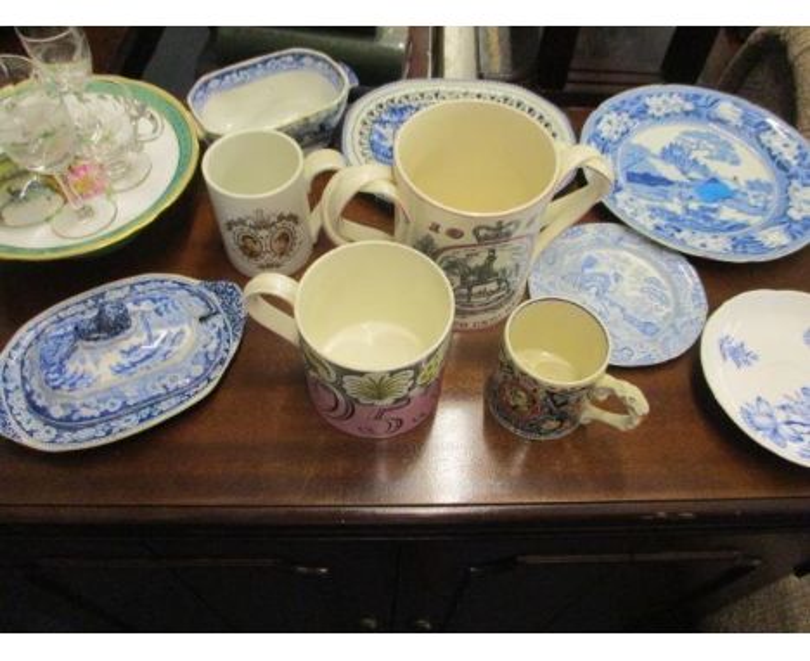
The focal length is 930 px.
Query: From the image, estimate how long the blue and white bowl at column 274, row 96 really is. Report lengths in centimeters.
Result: 13.7cm
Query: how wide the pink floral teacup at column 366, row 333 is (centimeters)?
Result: 12.3cm
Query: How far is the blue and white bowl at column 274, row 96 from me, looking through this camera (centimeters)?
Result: 76.2cm
